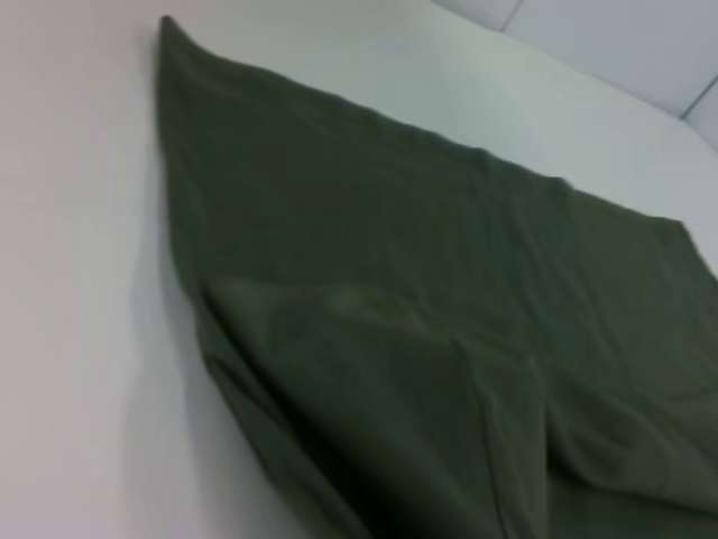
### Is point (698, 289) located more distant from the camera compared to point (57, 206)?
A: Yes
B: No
A

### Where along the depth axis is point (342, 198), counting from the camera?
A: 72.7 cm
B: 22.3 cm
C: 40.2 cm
C

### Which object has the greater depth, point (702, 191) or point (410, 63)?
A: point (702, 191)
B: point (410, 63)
A

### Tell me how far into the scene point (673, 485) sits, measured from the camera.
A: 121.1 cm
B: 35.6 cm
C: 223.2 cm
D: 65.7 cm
B

